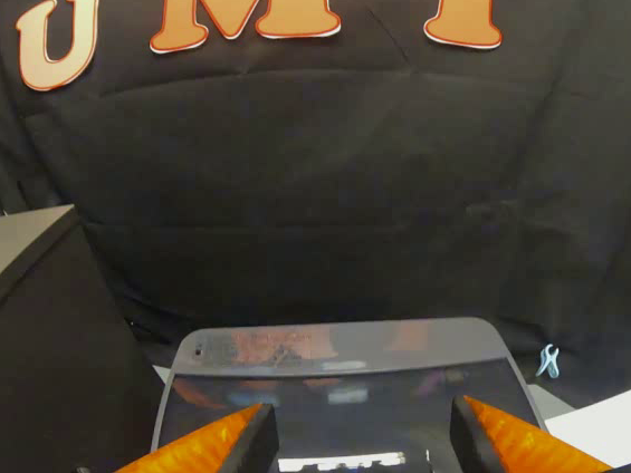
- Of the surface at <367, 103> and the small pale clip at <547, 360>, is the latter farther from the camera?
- yes
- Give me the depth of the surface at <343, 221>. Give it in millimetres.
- roughly 843 millimetres
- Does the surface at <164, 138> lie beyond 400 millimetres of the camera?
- yes
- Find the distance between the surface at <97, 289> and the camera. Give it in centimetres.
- roughly 31.0 centimetres
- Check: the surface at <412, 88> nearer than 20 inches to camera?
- no
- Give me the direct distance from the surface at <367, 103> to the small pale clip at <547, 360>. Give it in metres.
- roughly 1.107 metres
